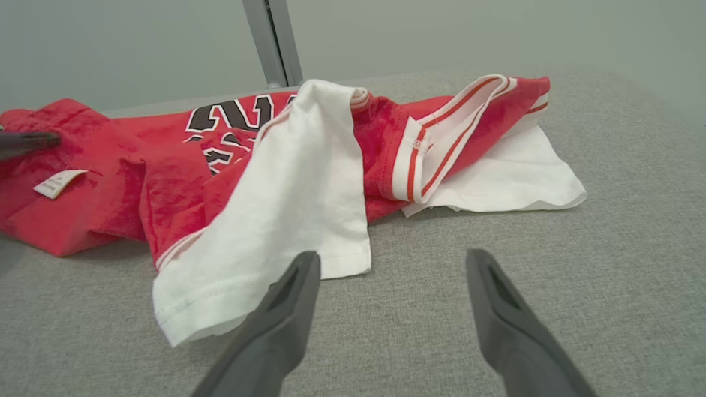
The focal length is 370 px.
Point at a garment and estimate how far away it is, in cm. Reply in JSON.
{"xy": [244, 181], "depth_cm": 18.0}
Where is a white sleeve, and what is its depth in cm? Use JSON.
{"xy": [294, 211], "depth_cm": 18.5}
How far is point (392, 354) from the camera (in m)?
0.176
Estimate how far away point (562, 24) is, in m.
0.689
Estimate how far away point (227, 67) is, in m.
0.711
